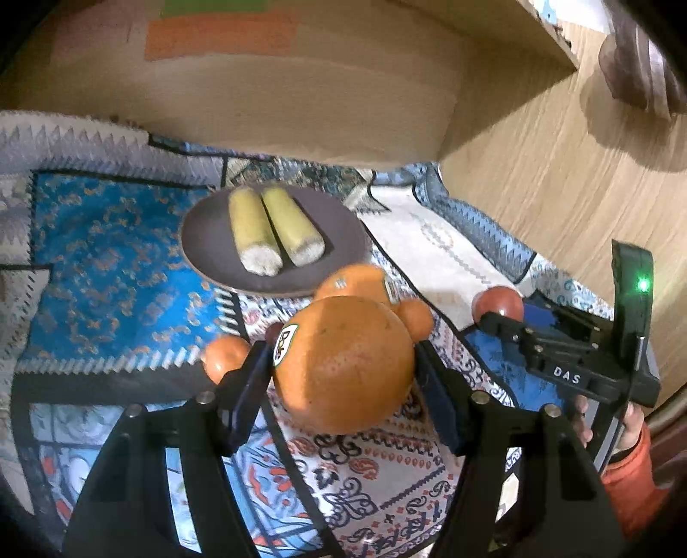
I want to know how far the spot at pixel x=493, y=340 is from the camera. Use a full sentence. Measured from the camera, the spot at pixel x=493, y=340 is 21.6 cm away.
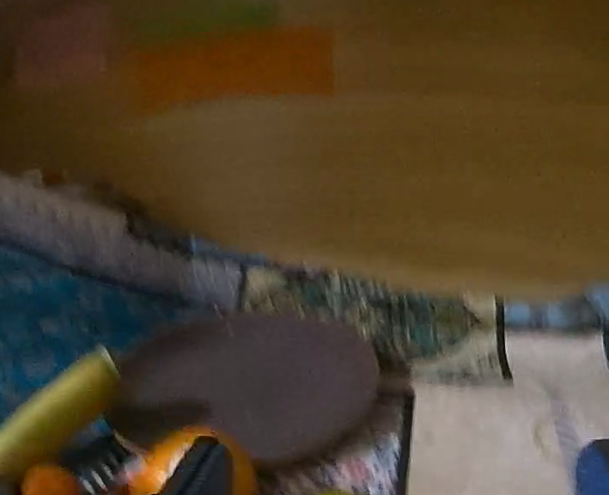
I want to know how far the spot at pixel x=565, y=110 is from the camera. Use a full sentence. Measured from the camera, the spot at pixel x=565, y=110 is 39.1 cm away.
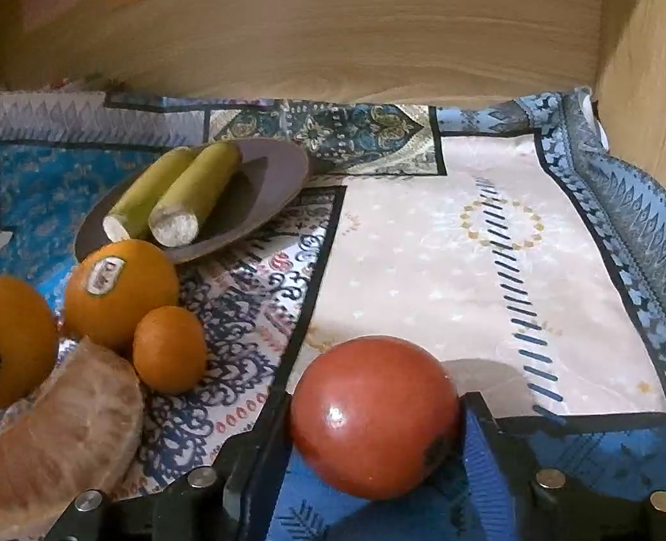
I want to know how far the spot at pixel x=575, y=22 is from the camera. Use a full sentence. Measured from the camera, the spot at pixel x=575, y=22 is 25.9 cm away.
